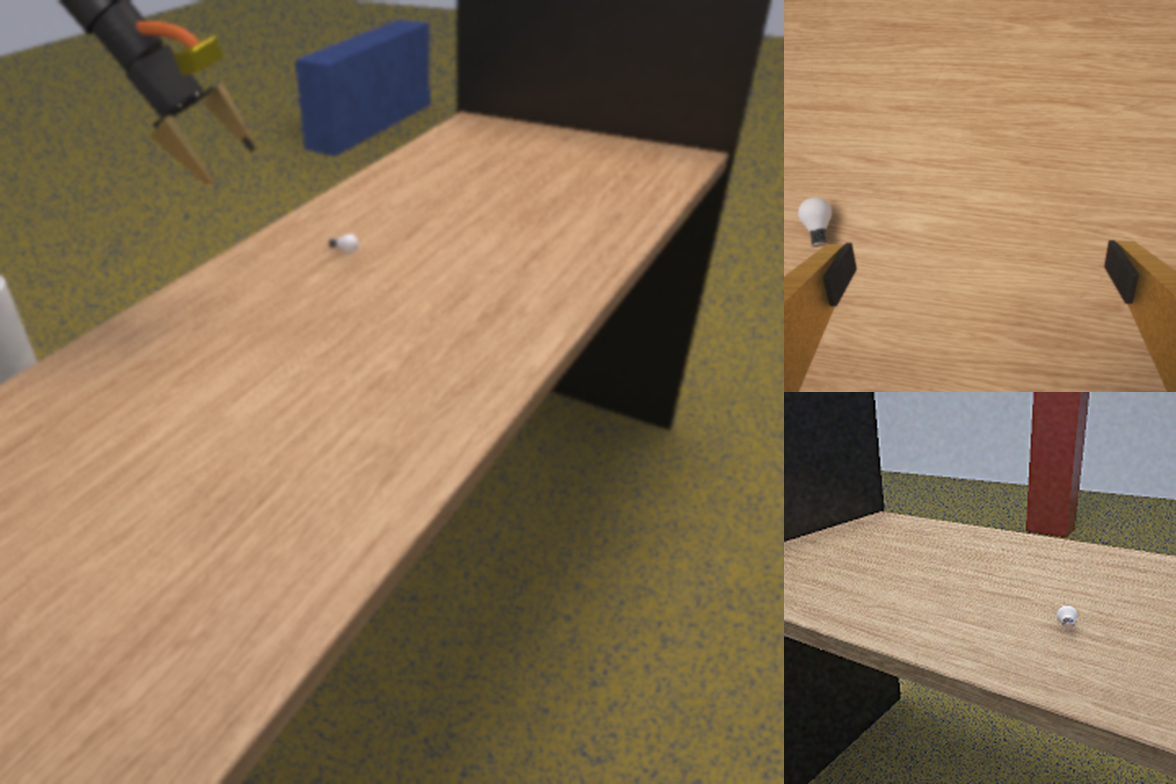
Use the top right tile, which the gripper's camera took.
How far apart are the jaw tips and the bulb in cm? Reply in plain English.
Straight-line range from the fingertips to the bulb: 23.3cm.

